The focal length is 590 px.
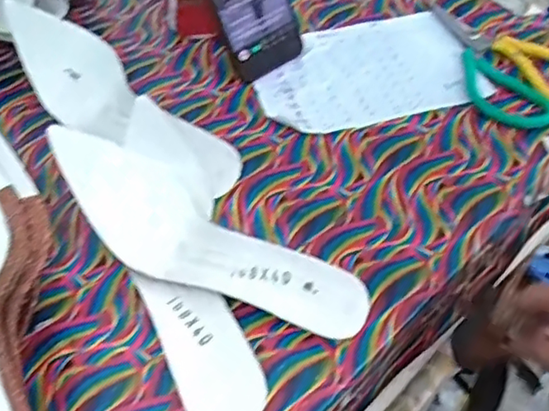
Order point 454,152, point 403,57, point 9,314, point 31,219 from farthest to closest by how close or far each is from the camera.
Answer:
1. point 403,57
2. point 454,152
3. point 31,219
4. point 9,314

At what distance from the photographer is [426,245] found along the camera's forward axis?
1.471 ft

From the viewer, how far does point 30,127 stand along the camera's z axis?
539 millimetres

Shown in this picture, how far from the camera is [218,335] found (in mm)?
395

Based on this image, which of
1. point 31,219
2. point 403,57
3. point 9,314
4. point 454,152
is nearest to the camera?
point 9,314

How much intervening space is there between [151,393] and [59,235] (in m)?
0.155

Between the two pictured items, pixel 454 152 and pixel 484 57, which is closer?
pixel 454 152

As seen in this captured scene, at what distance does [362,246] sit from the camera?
44.9cm

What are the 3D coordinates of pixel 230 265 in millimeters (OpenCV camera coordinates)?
(-32, 43, 422)

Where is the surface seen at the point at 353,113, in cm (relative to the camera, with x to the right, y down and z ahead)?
(7.1, -8.3, 53.1)

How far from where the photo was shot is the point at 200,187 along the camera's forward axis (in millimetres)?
471

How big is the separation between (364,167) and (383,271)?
0.099 metres

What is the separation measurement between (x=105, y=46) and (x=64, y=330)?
0.264m

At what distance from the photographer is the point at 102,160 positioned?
0.441 metres

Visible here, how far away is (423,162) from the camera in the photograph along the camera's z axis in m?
0.503

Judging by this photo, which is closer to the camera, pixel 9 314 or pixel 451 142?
pixel 9 314

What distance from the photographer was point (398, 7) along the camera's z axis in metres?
0.627

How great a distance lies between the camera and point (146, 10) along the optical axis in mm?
633

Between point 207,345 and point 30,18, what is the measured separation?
343 mm

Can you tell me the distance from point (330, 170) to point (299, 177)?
27 mm

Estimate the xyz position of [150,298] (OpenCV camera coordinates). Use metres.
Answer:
(-0.086, 0.065, 0.410)

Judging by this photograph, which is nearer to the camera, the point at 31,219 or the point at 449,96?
the point at 31,219

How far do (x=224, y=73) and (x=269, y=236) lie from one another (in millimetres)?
190
